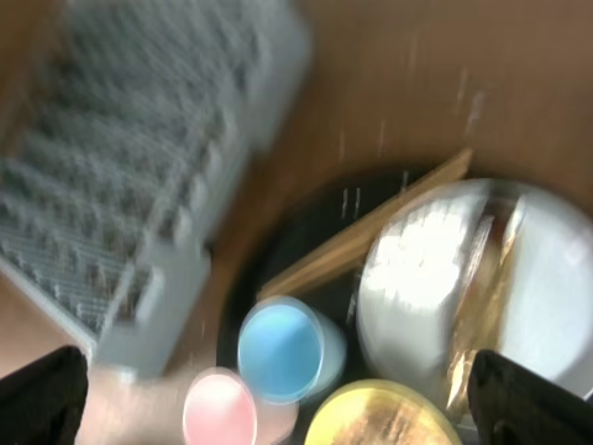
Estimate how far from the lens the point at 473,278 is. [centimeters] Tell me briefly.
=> Looks like 34.5 cm.
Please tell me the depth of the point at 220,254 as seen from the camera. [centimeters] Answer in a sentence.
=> The point at 220,254 sits about 48.5 cm away.
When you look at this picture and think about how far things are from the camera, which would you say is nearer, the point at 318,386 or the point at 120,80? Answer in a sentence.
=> The point at 318,386 is nearer the lens.
